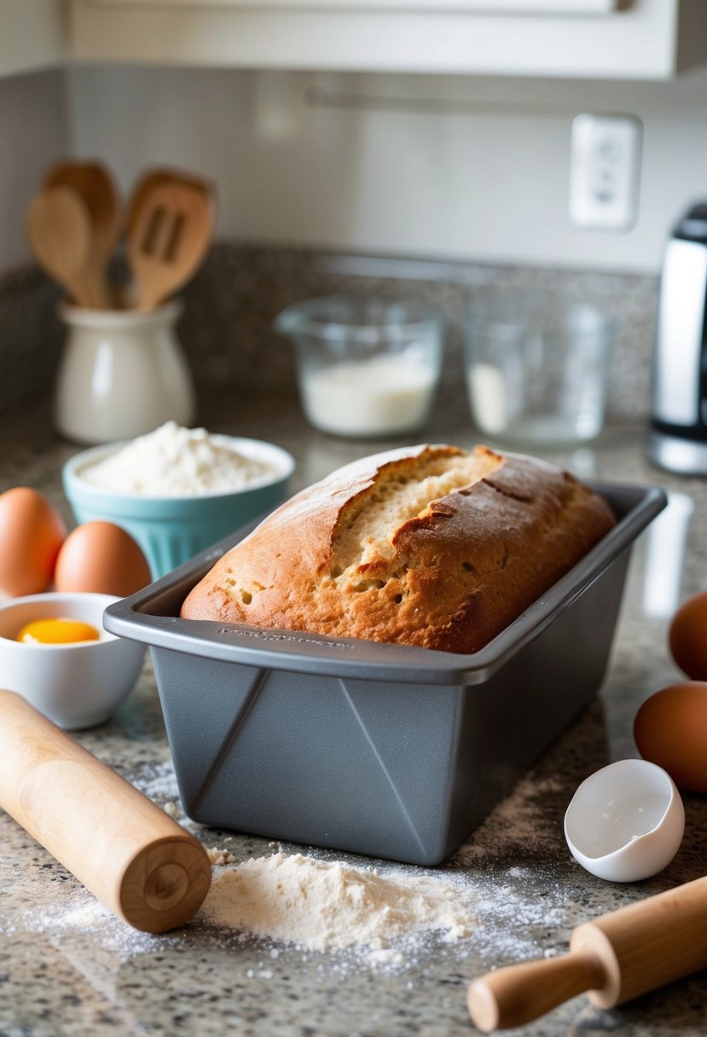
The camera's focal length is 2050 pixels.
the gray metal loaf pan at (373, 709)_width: 146 mm
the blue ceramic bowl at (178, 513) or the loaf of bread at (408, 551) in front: the loaf of bread
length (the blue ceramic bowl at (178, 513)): 107 mm
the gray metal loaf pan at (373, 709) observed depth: 803 mm
